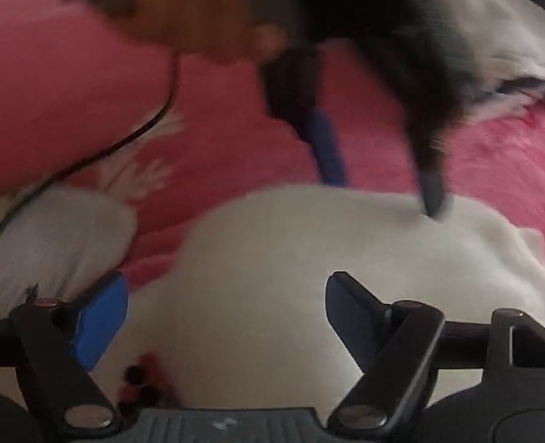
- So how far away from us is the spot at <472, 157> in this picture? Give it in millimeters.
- 379 mm
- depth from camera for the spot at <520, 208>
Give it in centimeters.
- 36.3 cm
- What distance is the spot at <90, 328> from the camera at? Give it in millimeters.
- 98 mm
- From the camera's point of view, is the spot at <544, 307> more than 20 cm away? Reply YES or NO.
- YES
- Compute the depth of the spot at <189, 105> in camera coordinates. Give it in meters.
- 0.314 m
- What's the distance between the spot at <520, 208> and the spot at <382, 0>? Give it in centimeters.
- 26.8 cm
